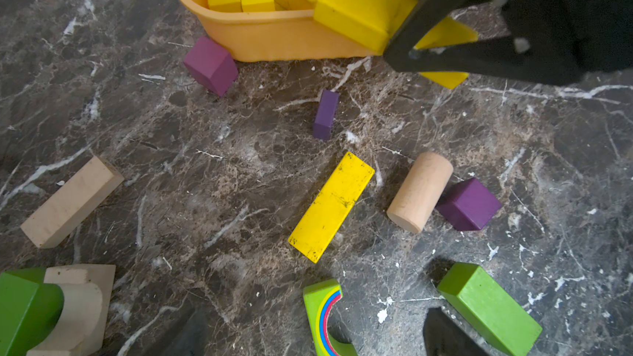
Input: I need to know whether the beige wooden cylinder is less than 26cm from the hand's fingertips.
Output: Yes
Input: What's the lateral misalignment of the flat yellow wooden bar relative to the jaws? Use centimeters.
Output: right: 1.4
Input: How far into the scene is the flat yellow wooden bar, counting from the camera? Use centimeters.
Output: 20.7
